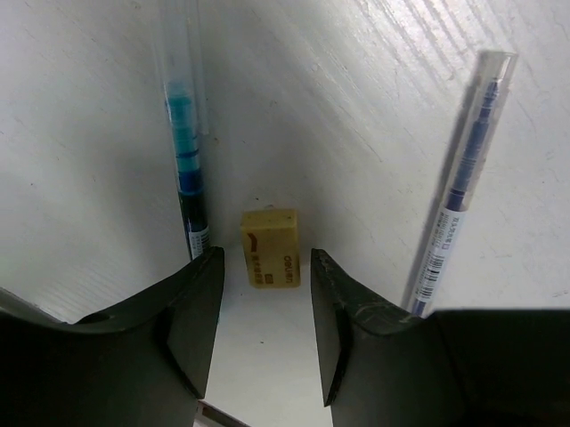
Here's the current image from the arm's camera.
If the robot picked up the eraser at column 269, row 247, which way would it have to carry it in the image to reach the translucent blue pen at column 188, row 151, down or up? up
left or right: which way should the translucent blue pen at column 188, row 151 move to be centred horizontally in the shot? right
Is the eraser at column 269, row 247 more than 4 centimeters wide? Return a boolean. false
